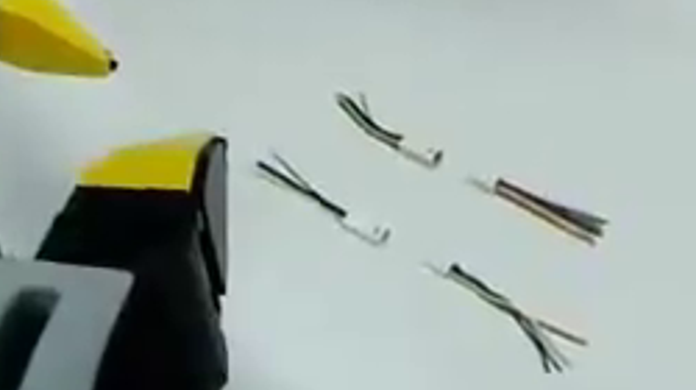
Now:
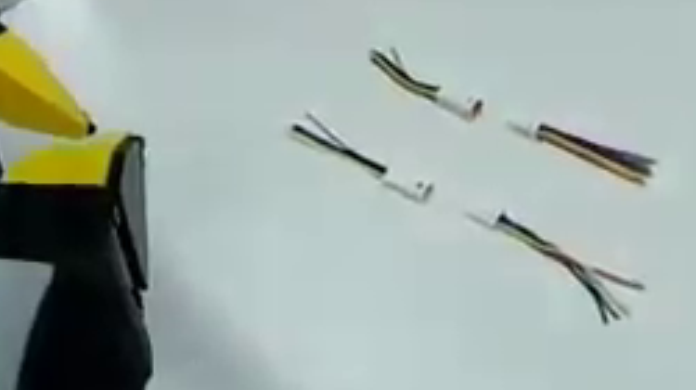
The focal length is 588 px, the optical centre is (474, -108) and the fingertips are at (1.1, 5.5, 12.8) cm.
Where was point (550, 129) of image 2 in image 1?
[506, 184]
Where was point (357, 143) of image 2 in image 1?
[319, 184]
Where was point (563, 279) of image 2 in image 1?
[510, 331]
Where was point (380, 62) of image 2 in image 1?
[346, 106]
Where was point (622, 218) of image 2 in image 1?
[570, 275]
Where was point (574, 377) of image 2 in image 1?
out of view
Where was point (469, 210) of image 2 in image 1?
[423, 258]
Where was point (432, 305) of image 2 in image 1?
[383, 346]
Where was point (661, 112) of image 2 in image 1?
[615, 173]
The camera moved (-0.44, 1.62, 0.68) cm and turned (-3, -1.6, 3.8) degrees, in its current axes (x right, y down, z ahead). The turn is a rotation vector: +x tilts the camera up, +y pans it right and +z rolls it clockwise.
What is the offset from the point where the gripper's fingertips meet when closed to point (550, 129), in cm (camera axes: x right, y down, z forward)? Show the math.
Match in image 1: (506, 184)
Lens distortion: too large to triangulate
Depth ≈ 30.2 cm
Right of the camera ≈ 4.1 cm
Down from the camera ≈ 13.0 cm
Offset = (right, down, depth) − fingertips = (4.1, 13.0, 30.2) − (1.1, 5.5, 12.8) = (3.0, 7.5, 17.4) cm
Between the fingers? no
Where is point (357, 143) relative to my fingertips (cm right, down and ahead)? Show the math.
Match in image 1: (319, 184)
Lens distortion: too large to triangulate
Depth ≈ 30.7 cm
Right of the camera ≈ -6.6 cm
Down from the camera ≈ 14.2 cm
Offset = (right, down, depth) − fingertips = (-6.6, 14.2, 30.7) − (1.1, 5.5, 12.8) = (-7.7, 8.7, 17.9) cm
Between the fingers? no
